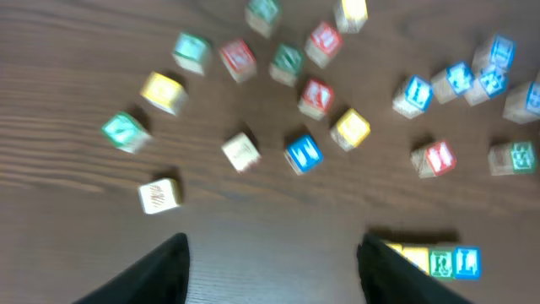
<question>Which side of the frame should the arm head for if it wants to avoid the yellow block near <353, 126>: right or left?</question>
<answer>Left.</answer>
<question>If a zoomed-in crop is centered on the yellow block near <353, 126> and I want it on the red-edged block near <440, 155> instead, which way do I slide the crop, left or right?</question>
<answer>Right.</answer>
